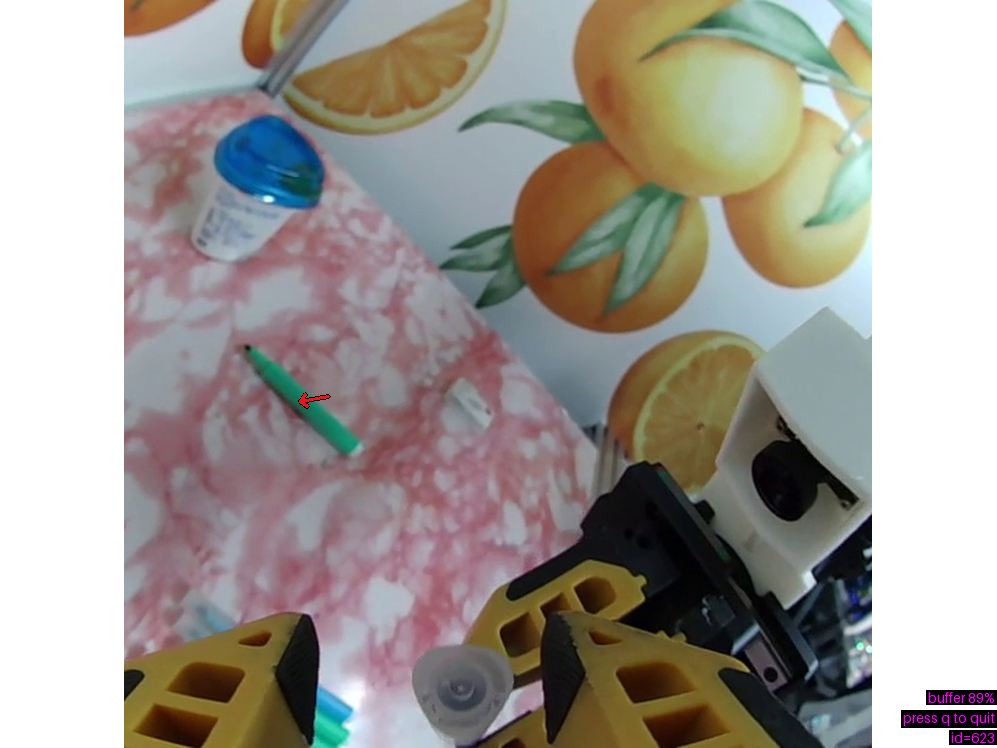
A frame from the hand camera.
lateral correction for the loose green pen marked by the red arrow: 10.1 cm to the left
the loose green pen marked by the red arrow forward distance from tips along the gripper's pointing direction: 28.6 cm
